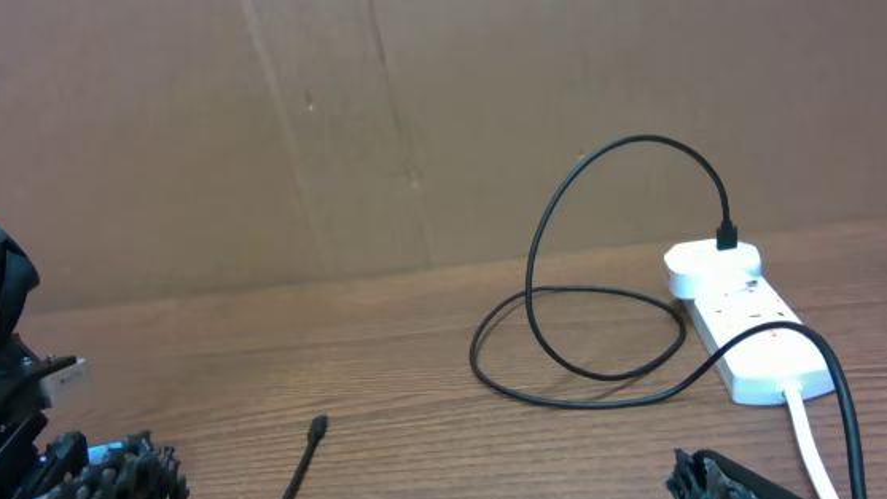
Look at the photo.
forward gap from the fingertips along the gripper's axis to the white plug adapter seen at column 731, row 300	28.8 centimetres
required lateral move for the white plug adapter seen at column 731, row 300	right
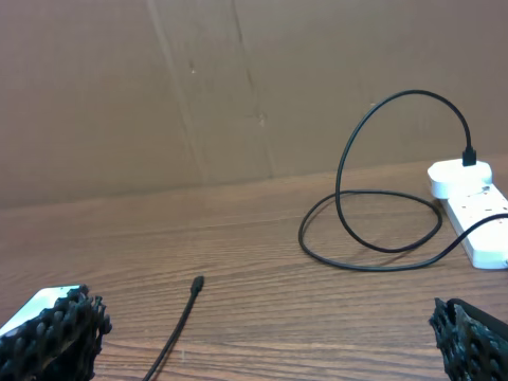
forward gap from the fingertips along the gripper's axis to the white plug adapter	30.1 centimetres
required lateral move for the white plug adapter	right
